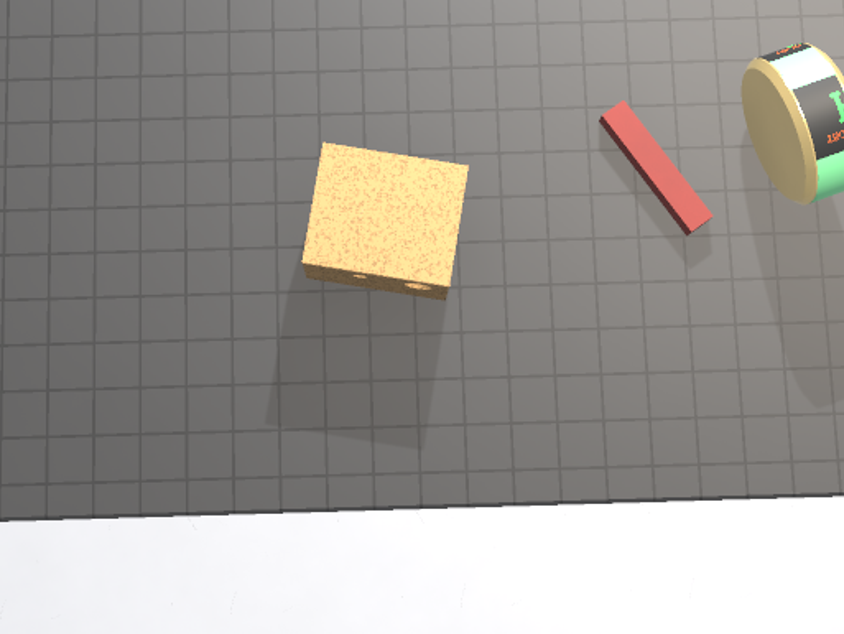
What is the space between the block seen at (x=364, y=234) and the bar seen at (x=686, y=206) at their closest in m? 0.088 metres
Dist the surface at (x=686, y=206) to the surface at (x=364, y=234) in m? 0.187 metres
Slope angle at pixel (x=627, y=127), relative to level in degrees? 0 degrees
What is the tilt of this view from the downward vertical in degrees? 8 degrees
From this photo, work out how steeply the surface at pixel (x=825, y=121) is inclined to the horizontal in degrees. 12 degrees
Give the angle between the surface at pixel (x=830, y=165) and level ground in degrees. 46 degrees
